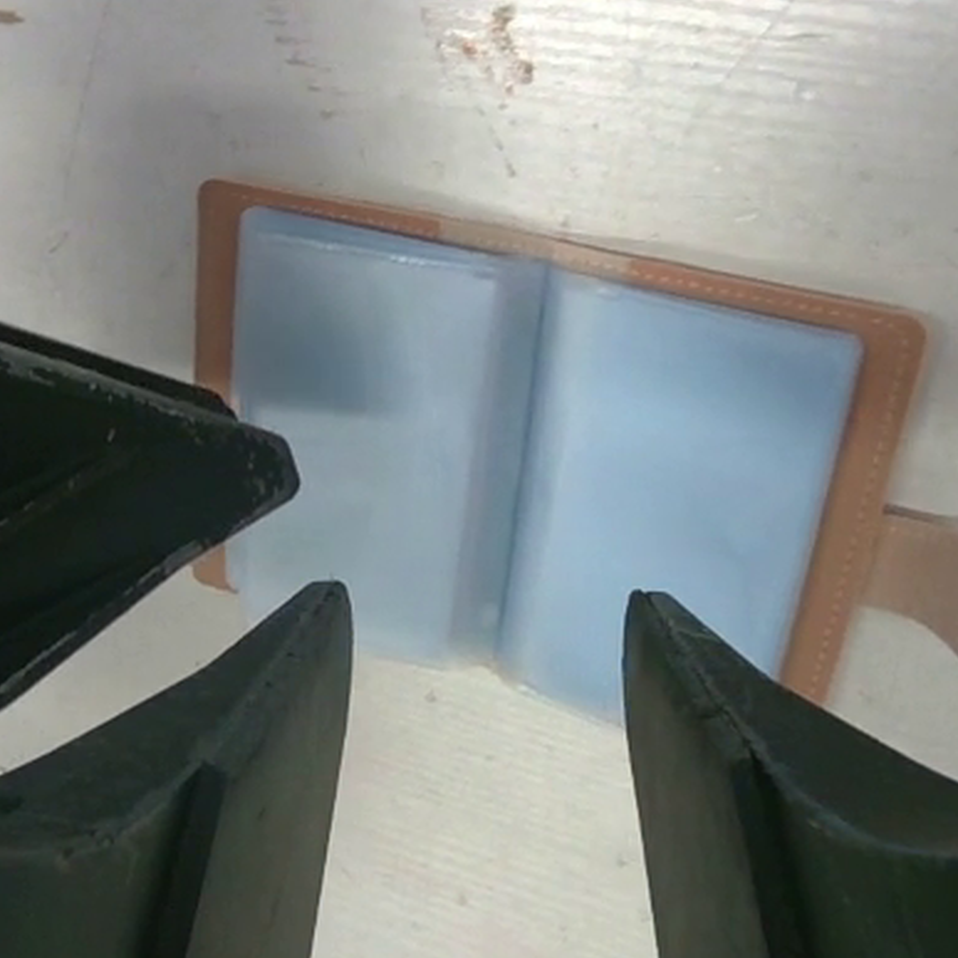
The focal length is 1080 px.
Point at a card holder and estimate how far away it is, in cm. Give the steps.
Position in the image: (587, 422)
Edge pixels: (573, 702), (661, 260)
Span in pixels = √((661 − 573)² + (702 − 260)²) = 451 px
True span ≈ 10.0 cm
Depth = focal length × true span / span in pixels = 1080 × 10.0 / 451 = 23.9 cm
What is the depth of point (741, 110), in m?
0.20
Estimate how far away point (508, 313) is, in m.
0.23
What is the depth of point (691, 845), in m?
0.10
